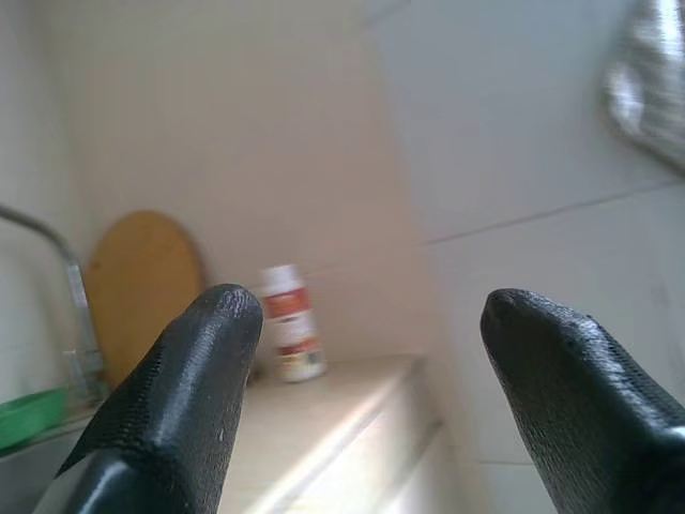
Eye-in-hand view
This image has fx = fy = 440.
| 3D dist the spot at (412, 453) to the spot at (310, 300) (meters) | 0.227 |
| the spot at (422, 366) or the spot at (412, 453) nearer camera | spot at (412, 453) |
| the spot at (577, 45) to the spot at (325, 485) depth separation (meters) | 0.085 |
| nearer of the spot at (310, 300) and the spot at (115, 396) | spot at (115, 396) |
